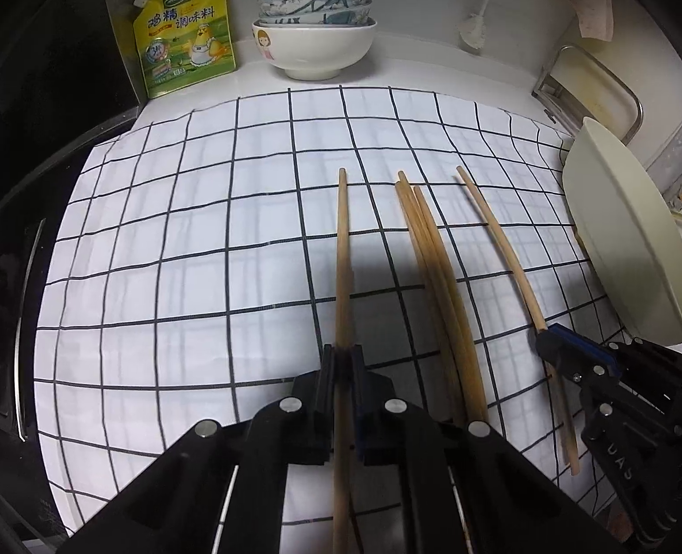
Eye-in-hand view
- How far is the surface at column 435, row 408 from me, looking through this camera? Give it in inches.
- 4.9 in.
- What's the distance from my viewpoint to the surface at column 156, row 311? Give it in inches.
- 5.2 in.
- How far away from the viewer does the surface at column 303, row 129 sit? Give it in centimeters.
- 19.7 cm.
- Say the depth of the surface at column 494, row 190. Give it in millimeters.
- 194 mm.
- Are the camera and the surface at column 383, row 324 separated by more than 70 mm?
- Yep.
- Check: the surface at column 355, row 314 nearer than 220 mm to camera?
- Yep.
